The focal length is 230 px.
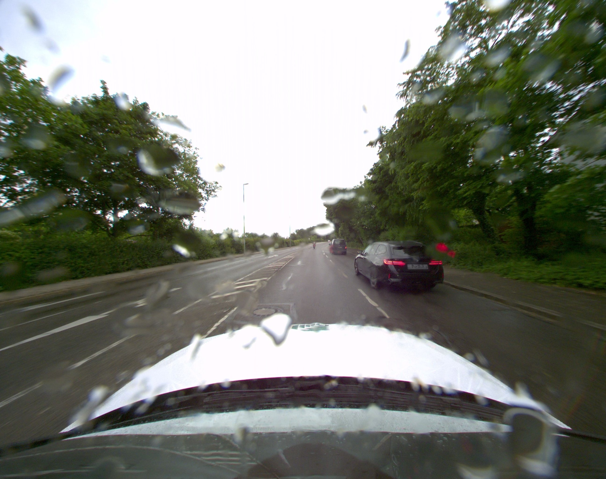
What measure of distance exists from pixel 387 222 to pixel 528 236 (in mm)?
11163

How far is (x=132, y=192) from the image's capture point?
503 inches

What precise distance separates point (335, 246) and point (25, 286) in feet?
72.1

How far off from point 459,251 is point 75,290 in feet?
53.2

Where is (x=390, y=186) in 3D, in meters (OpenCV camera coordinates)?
(6.19, -3.80, 16.96)

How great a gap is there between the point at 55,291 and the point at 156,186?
805cm

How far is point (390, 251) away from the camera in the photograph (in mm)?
6098

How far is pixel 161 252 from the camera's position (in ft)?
55.9

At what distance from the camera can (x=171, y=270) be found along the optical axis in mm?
15325

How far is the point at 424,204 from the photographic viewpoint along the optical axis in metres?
10.2

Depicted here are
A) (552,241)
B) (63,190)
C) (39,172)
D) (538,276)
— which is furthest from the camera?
(63,190)

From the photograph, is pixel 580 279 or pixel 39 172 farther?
pixel 39 172

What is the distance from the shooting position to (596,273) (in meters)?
5.54

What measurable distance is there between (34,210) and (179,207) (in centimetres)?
722

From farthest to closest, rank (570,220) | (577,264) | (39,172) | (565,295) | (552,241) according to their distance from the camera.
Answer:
(39,172)
(552,241)
(570,220)
(577,264)
(565,295)

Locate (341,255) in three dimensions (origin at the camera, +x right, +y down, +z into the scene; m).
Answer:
(3.89, 1.85, 25.38)

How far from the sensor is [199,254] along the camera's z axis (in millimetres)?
23337

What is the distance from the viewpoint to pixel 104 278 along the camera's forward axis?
457 inches

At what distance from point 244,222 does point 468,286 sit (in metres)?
29.5

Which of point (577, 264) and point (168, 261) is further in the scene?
point (168, 261)

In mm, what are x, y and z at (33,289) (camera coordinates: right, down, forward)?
(-10811, 1999, 8956)

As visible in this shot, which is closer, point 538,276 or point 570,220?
point 538,276

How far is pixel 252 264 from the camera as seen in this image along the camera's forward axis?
1604cm
